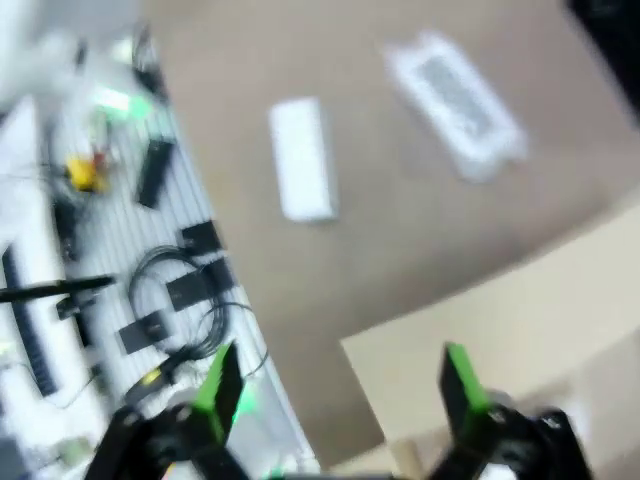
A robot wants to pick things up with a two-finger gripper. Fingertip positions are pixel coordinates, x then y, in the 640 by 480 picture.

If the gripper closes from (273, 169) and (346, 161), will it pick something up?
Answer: Yes

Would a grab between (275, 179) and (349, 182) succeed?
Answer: Yes

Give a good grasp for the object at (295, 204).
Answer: [[275, 167], [345, 159]]

